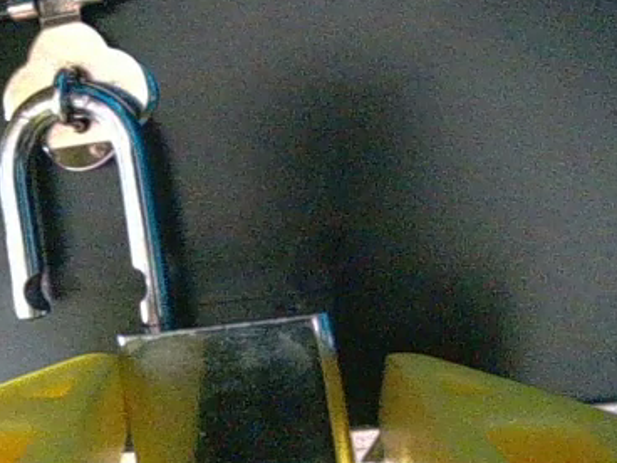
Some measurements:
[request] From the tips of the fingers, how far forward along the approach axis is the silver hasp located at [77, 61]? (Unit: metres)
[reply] 0.024 metres
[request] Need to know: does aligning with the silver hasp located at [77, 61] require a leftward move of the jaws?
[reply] Yes
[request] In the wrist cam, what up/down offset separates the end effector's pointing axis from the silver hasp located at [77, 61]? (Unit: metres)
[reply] Up: 0.040 metres
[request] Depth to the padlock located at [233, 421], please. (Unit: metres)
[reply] 0.084 metres
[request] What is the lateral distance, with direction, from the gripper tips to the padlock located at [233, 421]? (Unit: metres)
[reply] Left: 0.003 metres
